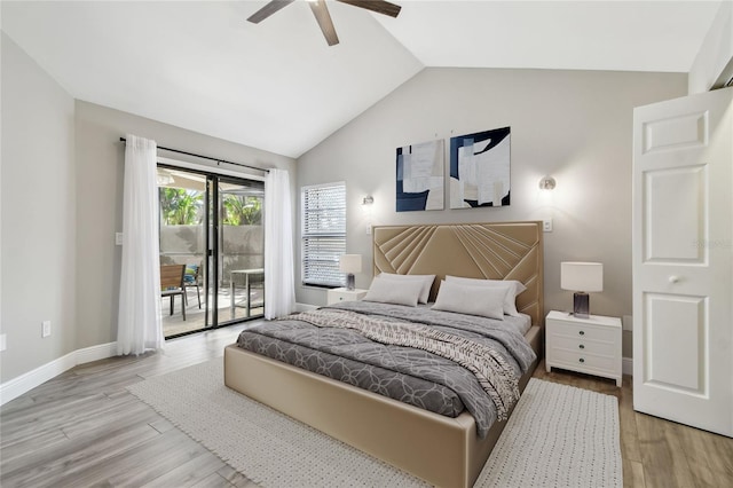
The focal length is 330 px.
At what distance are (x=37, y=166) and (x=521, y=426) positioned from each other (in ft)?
14.0

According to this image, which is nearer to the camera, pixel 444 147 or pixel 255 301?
pixel 444 147

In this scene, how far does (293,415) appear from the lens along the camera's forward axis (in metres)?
2.20

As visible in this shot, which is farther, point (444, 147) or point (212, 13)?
point (444, 147)

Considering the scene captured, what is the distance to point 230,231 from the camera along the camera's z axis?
471cm

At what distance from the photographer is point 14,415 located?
229cm

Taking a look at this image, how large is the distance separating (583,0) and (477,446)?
114 inches

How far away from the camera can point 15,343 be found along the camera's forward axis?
256 cm

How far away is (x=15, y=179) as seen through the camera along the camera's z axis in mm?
2557

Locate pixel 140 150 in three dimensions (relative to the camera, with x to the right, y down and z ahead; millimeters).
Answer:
(-2459, -1015, 3564)

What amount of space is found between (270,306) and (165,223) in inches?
71.8

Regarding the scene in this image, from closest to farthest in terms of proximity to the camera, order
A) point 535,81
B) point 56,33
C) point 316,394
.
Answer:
point 316,394 < point 56,33 < point 535,81

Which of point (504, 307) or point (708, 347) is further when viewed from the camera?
point (504, 307)

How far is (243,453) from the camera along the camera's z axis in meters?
1.87

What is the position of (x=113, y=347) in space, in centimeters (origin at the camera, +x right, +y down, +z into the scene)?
(-268, 110, 348)

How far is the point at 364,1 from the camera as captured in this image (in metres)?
2.28

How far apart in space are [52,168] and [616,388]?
5.24 m

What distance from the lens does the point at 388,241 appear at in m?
4.42

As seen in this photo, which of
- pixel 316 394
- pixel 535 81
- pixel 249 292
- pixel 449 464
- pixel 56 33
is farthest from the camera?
pixel 249 292

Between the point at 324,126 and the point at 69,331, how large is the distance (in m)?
3.84

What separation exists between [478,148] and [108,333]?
453 centimetres

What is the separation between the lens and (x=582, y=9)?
2.34m

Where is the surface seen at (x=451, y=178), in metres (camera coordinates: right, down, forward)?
(1.04, -0.80, 4.00)
